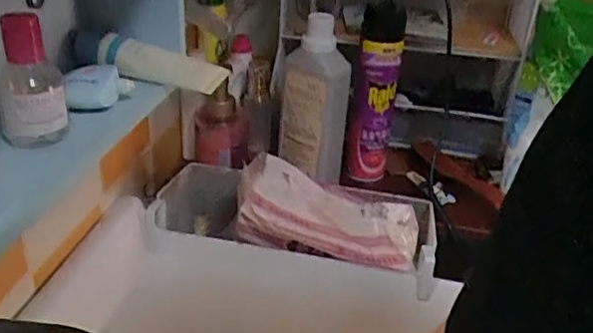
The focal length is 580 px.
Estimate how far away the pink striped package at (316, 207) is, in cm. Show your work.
Opposite edges: (237, 194), (418, 228)
True span ~ 24.6 cm
Span in the image = sqrt((418 - 237)**2 + (228 - 194)**2) = 184 px
Distance = focal length * true span / span in the image = 580 * 24.6 / 184 = 77.5 cm
